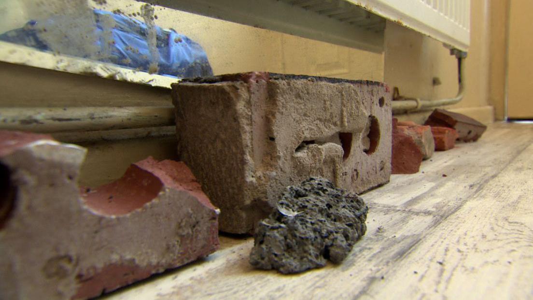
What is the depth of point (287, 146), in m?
0.286
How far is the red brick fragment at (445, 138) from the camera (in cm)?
68.9
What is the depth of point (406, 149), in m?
0.505
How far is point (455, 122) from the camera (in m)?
0.769
